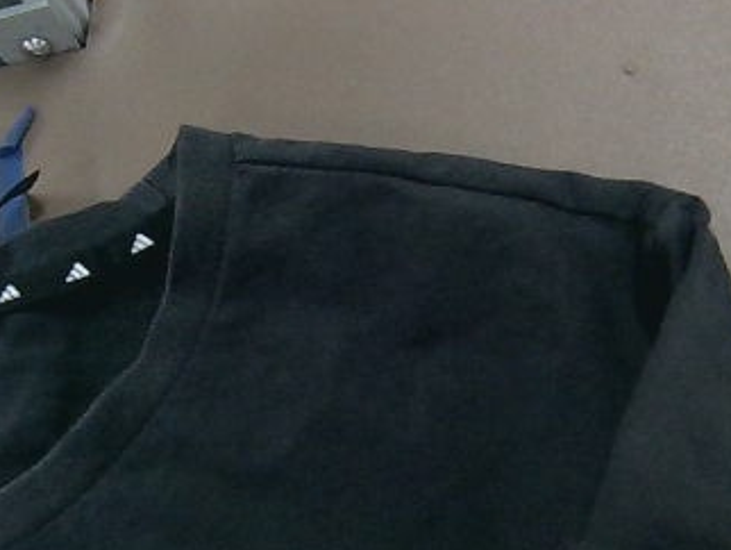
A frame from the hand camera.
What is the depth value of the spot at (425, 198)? It's about 27.9 cm away.
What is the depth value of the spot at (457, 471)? It's about 25.3 cm away.
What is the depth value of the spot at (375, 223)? It's about 28.0 cm away.
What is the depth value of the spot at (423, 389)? It's about 26.4 cm away.
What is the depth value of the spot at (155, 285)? It's about 29.3 cm away.
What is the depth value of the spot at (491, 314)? It's about 26.6 cm away.
